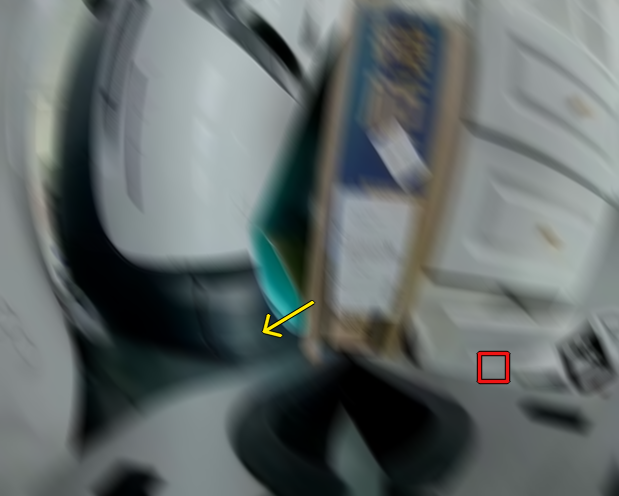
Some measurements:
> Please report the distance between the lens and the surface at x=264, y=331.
That's 0.390 metres.
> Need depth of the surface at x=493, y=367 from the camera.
Depth: 0.182 metres.
